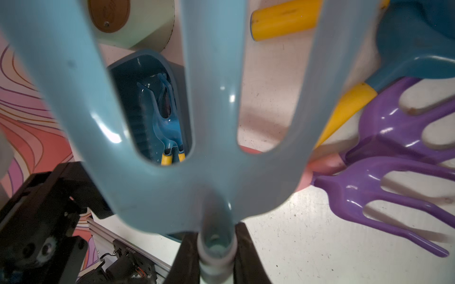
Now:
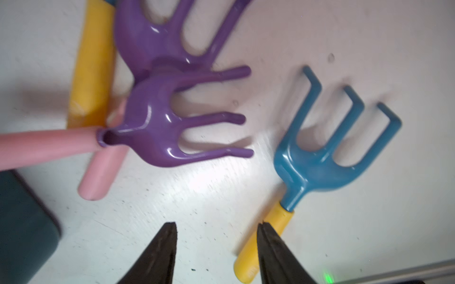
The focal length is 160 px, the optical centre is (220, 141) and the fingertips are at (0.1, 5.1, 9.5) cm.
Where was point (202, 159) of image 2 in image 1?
[373, 227]
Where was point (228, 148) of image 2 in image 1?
[409, 232]
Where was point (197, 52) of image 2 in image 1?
[430, 144]
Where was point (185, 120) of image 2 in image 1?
[380, 192]
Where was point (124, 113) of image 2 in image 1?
[333, 168]
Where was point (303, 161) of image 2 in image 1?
out of view
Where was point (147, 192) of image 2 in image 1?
[294, 217]
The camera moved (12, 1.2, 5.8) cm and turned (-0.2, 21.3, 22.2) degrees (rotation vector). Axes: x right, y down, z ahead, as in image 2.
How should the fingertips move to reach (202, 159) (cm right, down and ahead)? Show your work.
Same point in image 1: (373, 227)
Lens distortion: small
Corrected for the turn = (373, 227) rotated by (0.2, -21.3, -22.2) degrees = (301, 167)
Shift in x = 301 - 202 = 99 px
Pixels from centre = 301 - 220 = 81 px
Depth = (focal length · move right - pixels from centre · move ahead) / shift = (160 · 12 - 81 · 5.8) / 99 = (1920 - 469.8) / 99 = 1450.2 / 99 = 14.6 cm
Right of the camera = (x - centre x) · depth / focal length = (202 - 220) · 14.6 / 160 = -1.6 cm
Down from the camera = (y - centre y) · depth / focal length = (159 - 141) · 14.6 / 160 = 1.6 cm
Offset = (right, down, depth) - fingertips = (-1.6, 1.6, 14.6) - (0.1, 5.1, 9.5) = (-1.7, -3.5, 5.1) cm
Between the fingers? no
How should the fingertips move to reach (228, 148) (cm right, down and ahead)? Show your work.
Same point in image 1: (409, 232)
Lens distortion: small
Corrected for the turn = (409, 232) rotated by (0.2, -21.3, -22.2) degrees = (320, 159)
Shift in x = 320 - 228 = 92 px
Pixels from centre = 320 - 220 = 100 px
Depth = (focal length · move right - pixels from centre · move ahead) / shift = (160 · 12 - 100 · 5.8) / 92 = (1920 - 580) / 92 = 1340 / 92 = 14.6 cm
Right of the camera = (x - centre x) · depth / focal length = (228 - 220) · 14.6 / 160 = 0.7 cm
Down from the camera = (y - centre y) · depth / focal length = (148 - 141) · 14.6 / 160 = 0.6 cm
Offset = (right, down, depth) - fingertips = (0.7, 0.6, 14.6) - (0.1, 5.1, 9.5) = (0.6, -4.5, 5.1) cm
Between the fingers? no
